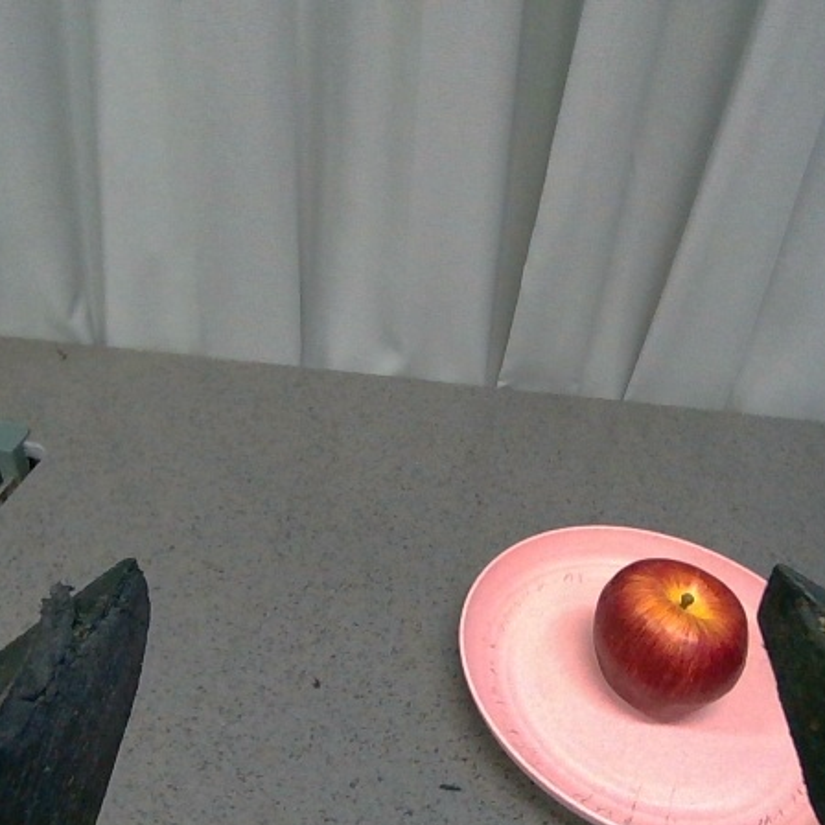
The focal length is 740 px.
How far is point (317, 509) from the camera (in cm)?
56.5
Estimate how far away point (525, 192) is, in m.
0.65
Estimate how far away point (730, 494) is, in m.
0.61
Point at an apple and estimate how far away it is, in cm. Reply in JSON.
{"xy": [669, 625], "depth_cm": 38.0}
